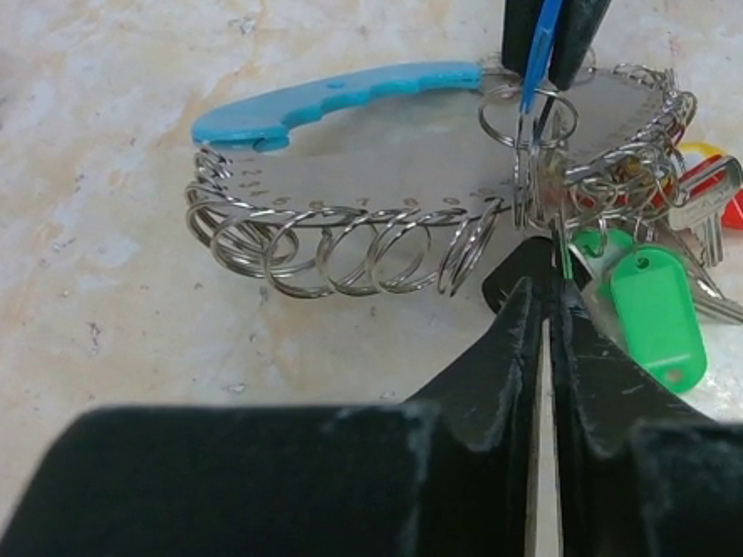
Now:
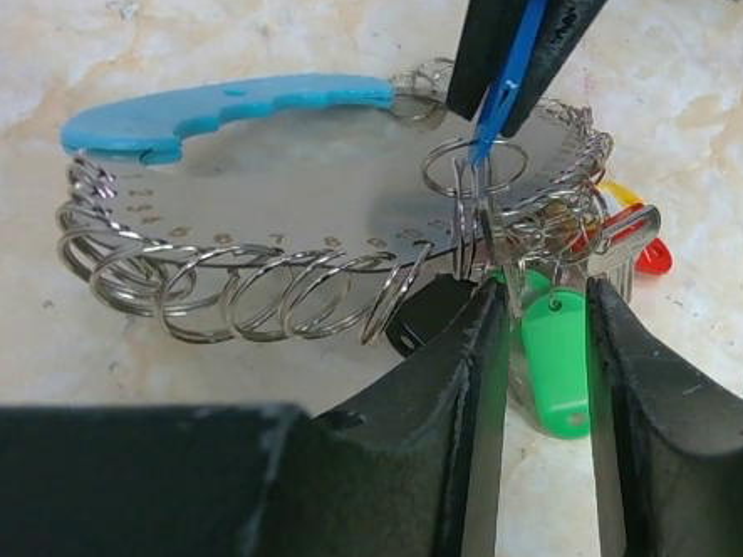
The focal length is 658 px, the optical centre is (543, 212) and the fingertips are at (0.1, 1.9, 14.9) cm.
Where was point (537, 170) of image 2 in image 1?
[613, 130]
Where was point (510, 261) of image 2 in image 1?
[590, 219]
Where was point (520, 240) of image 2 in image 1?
[597, 198]
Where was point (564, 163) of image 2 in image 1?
[642, 123]
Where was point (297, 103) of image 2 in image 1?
[392, 90]
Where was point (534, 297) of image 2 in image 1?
[620, 256]
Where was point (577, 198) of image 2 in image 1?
[647, 151]
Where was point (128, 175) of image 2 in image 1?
[242, 159]
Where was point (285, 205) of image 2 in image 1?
[374, 176]
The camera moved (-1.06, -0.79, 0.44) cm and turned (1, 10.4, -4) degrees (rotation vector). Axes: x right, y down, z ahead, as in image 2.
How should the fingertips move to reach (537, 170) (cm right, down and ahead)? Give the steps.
In image 1: (613, 130)
Lens distortion: small
Corrected for the turn = (613, 130) rotated by (-1, -10.4, 4) degrees = (498, 143)
Parallax in x = 498 - 537 = -39 px
Pixels from centre = 498 - 543 = -45 px
Depth = (focal length * move right - pixels from centre * move ahead) / parallax = (658 * (-1.06) - (-45) * 0.44) / (-39) = (-697.48 - (-19.8)) / (-39) = -677.68 / (-39) = 17.4 cm
Right of the camera = (x - centre x) * depth / focal length = (537 - 543) * 17.4 / 658 = -0.2 cm
Down from the camera = (y - centre y) * depth / focal length = (170 - 212) * 17.4 / 658 = -1.1 cm
Offset = (right, down, depth) - fingertips = (-0.2, -1.1, 17.4) - (0.1, 1.9, 14.9) = (-0.3, -3.0, 2.5) cm
Between the fingers? no
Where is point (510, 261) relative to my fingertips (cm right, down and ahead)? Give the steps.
In image 1: (590, 219)
Lens distortion: small
Corrected for the turn = (590, 219) rotated by (-1, -10.4, 4) degrees = (469, 230)
Parallax in x = 469 - 510 = -41 px
Pixels from centre = 469 - 543 = -74 px
Depth = (focal length * move right - pixels from centre * move ahead) / parallax = (658 * (-1.06) - (-74) * 0.44) / (-41) = (-697.48 - (-32.56)) / (-41) = -664.92 / (-41) = 16.2 cm
Right of the camera = (x - centre x) * depth / focal length = (510 - 543) * 16.2 / 658 = -0.8 cm
Down from the camera = (y - centre y) * depth / focal length = (261 - 212) * 16.2 / 658 = 1.2 cm
Offset = (right, down, depth) - fingertips = (-0.8, 1.2, 16.2) - (0.1, 1.9, 14.9) = (-0.9, -0.7, 1.3) cm
Between the fingers? maybe
